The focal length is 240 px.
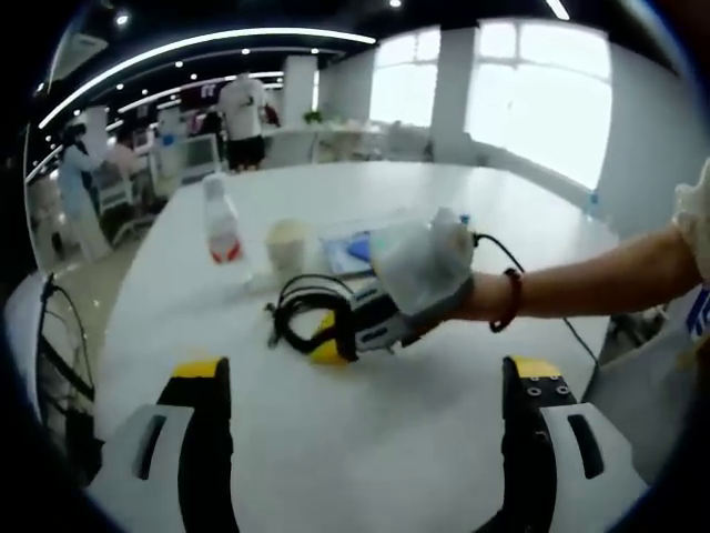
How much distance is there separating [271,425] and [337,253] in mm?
303

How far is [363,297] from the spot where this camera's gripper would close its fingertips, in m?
0.121

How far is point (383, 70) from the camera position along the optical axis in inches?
129.26

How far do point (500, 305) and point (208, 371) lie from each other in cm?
22.4

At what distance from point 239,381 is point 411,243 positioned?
227 millimetres

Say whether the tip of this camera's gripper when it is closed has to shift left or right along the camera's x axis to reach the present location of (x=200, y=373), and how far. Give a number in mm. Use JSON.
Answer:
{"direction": "left", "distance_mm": 69}

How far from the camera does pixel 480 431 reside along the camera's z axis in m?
0.176

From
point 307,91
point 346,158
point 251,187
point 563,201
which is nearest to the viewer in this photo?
point 251,187

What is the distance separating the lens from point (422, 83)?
8.944 feet

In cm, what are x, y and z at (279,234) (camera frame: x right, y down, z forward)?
(-12.0, -3.6, 31.5)

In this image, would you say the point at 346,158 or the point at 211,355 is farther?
the point at 346,158

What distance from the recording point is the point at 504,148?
6.695 ft

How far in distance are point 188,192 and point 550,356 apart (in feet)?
3.699

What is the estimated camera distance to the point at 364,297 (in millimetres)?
243

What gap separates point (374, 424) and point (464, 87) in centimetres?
324.1

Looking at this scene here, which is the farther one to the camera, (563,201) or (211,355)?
(563,201)

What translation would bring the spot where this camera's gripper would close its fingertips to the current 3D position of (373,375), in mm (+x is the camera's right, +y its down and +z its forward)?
(12, 76, 112)

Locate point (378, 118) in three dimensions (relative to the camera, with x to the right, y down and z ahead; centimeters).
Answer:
(26.9, -265.0, 382.0)

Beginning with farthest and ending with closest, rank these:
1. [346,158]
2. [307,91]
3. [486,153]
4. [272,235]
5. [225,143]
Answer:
[307,91] > [346,158] > [486,153] > [225,143] > [272,235]

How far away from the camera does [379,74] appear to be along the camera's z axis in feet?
11.108

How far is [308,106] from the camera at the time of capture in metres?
4.704

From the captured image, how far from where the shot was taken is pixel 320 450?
0.161 meters

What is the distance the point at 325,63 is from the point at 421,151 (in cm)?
480.8

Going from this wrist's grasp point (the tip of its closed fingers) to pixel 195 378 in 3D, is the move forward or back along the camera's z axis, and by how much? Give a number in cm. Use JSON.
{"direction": "back", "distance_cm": 5.3}

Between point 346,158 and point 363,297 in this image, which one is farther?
point 346,158

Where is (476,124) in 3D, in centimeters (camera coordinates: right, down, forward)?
(134.8, -162.8, 225.8)

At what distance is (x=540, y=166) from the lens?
171.1cm
